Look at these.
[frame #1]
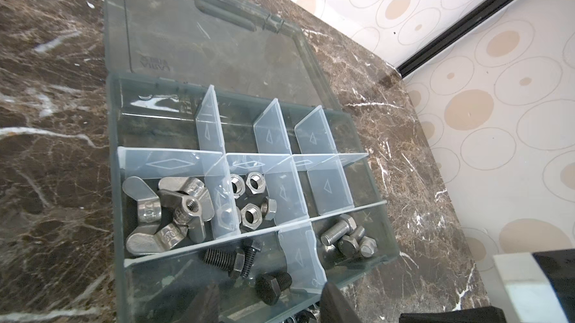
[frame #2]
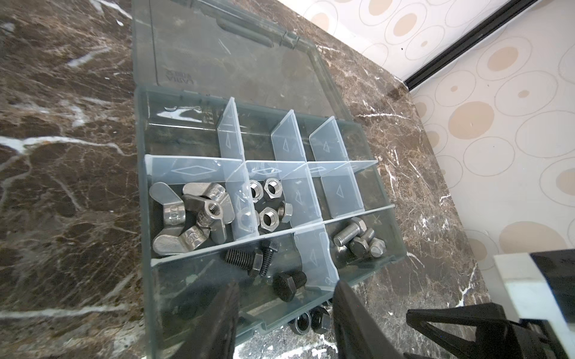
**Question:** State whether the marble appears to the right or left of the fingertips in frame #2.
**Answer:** left

